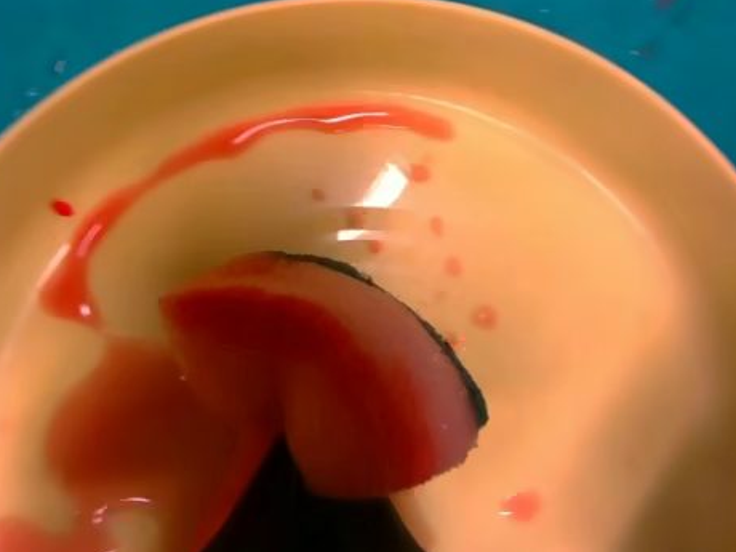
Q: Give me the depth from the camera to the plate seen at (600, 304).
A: I'd say 12.2 cm.
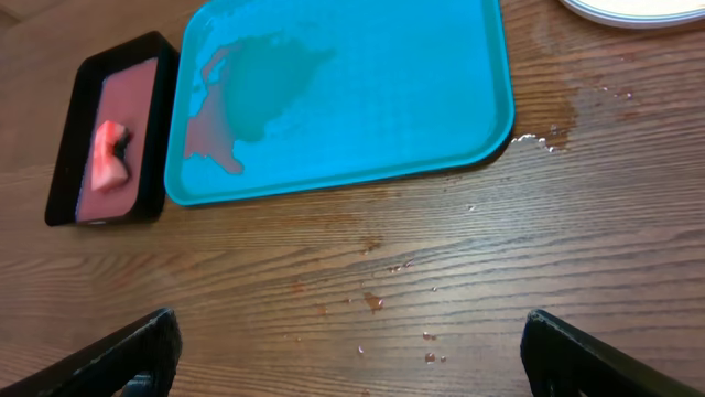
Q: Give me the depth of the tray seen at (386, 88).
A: I'd say 37.2 cm.
